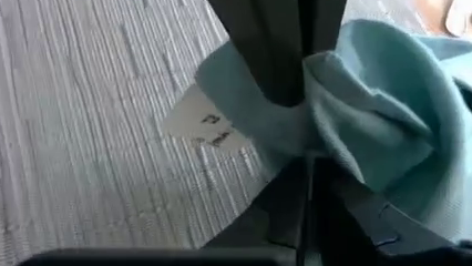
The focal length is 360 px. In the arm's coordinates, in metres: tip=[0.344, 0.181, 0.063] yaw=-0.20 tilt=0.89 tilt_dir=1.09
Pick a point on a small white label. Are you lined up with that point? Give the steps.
Small white label: at (195, 121)
Spot straight below the gripper: (321, 179)
Offset right in the picture: about -0.038 m
Offset up in the picture: about 0.021 m
Picture right, in the arm's axes = (cos(yaw), sin(yaw)) = (cos(-0.20), sin(-0.20)) = (0.980, -0.199)
Picture up, in the arm's axes = (-sin(yaw), cos(yaw)) = (0.199, 0.980)
Move = offset right * picture right + offset up * picture up = -0.038 * (0.980, -0.199) + 0.021 * (0.199, 0.980) = (-0.033, 0.028) m
Target = tip + move = (0.344, 0.181) + (-0.033, 0.028) = (0.311, 0.209) m
Distance to move = sqrt((-0.033)^2 + 0.028^2) = 0.043 m
Lined up (within 0.02 m)? 0.043 >= 0.02, so no
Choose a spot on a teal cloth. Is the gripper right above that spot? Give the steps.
Teal cloth: at (410, 111)
Spot straight below the gripper: (321, 179)
Offset right in the picture: about 0.017 m
Offset up in the picture: about 0.014 m
Picture right, in the arm's axes = (cos(yaw), sin(yaw)) = (cos(-0.20), sin(-0.20)) = (0.980, -0.199)
Picture up, in the arm's axes = (-sin(yaw), cos(yaw)) = (0.199, 0.980)
Move = offset right * picture right + offset up * picture up = 0.017 * (0.980, -0.199) + 0.014 * (0.199, 0.980) = (0.019, 0.010) m
Target = tip + move = (0.344, 0.181) + (0.019, 0.010) = (0.363, 0.191) m
Distance to move = sqrt(0.019^2 + 0.010^2) = 0.021 m
Lined up (within 0.02 m)? 0.021 >= 0.02, so no
